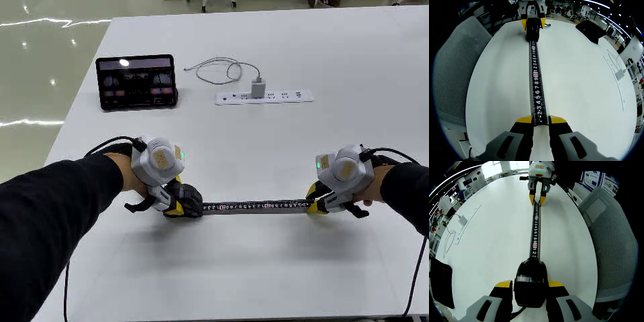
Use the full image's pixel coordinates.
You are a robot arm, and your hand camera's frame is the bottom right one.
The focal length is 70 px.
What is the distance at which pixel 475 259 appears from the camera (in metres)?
0.18

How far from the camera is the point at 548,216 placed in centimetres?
23.7

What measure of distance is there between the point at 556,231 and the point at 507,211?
0.21m

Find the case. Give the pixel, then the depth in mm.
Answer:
[530,274], 83 mm

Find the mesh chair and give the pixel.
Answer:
[610, 247]

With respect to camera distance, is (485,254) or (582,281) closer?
(582,281)

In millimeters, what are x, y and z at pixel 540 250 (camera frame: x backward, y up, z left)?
(-185, -11, -20)

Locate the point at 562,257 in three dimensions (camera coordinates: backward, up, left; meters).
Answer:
(-0.175, -0.029, -0.079)

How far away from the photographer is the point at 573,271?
157 millimetres

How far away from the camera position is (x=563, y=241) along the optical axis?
195mm

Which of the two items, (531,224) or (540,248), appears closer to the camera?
(540,248)

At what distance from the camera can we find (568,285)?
14.3 centimetres

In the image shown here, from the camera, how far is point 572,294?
131 millimetres

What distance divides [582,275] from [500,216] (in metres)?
0.35

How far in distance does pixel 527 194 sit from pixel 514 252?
33.9 centimetres

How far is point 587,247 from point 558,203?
0.23 m

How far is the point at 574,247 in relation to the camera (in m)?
0.19

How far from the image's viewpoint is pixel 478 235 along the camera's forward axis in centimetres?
21.7

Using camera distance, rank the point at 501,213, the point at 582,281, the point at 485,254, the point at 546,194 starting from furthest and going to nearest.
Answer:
1. the point at 546,194
2. the point at 501,213
3. the point at 485,254
4. the point at 582,281
